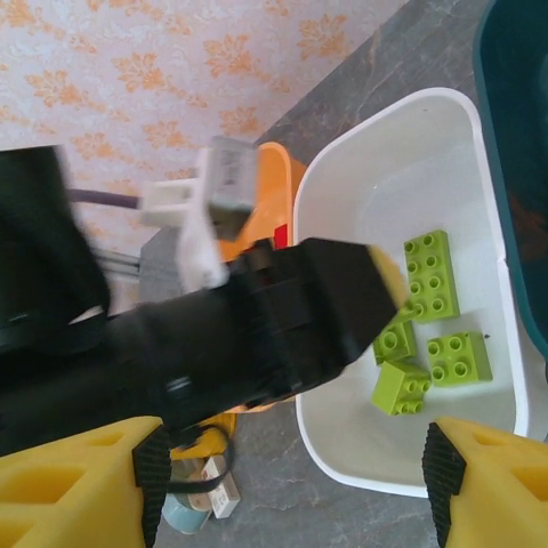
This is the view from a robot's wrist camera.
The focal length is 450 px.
Is the green brick located at x=458, y=356 too big across to fit between gripper fingers set to 5.2 centimeters? Return JSON.
Answer:
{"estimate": false}
Compared to the green brick located at x=458, y=356, which way vertically is the white container located at x=405, y=176 in the image, down or up? Return JSON.
Answer:
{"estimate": "up"}
right or left: to end up in the horizontal centre of the frame, which way does the green brick located at x=458, y=356 move? Return JSON.
Answer:
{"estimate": "left"}
